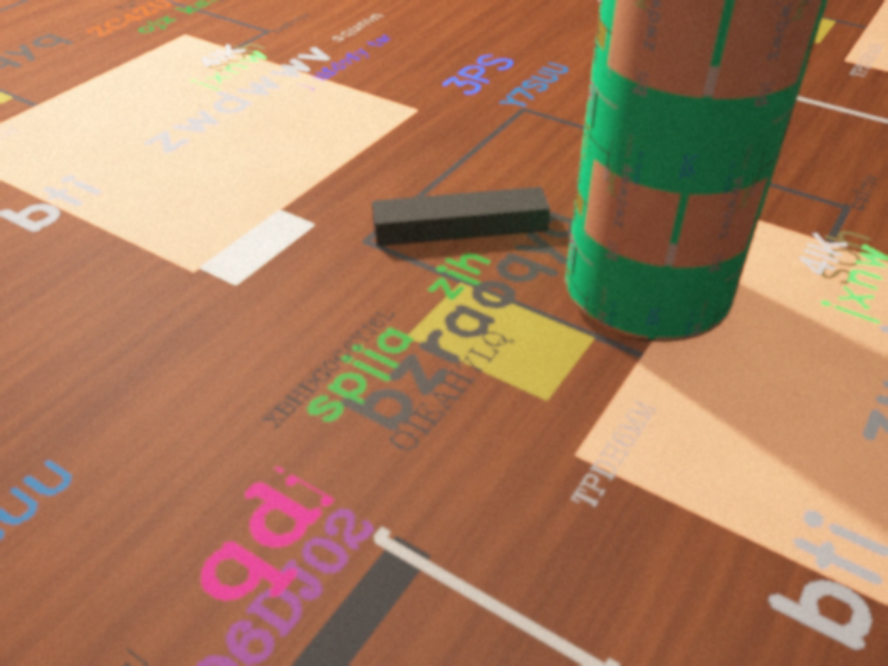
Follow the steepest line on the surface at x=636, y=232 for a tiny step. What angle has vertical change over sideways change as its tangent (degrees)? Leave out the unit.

90

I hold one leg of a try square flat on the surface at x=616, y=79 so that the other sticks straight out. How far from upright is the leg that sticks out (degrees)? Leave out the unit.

90

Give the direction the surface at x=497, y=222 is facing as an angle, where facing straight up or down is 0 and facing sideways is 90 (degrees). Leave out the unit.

90

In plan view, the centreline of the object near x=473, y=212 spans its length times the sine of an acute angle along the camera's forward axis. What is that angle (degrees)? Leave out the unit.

8

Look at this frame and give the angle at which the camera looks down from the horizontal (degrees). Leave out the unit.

43

